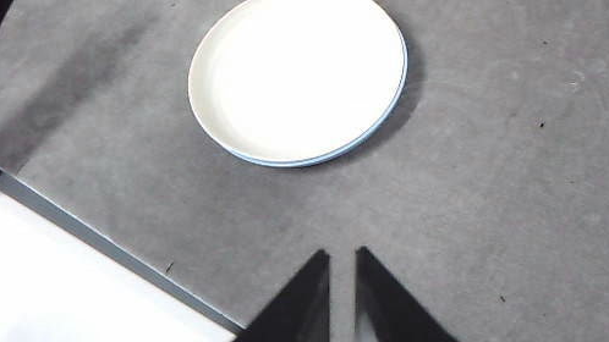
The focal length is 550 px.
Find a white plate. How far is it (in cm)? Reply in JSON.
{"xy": [295, 69], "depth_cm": 53.6}
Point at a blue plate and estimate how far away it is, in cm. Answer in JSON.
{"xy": [307, 161], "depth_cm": 46.3}
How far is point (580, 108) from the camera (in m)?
0.451
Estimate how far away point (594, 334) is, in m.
0.364
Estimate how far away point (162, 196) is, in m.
0.504
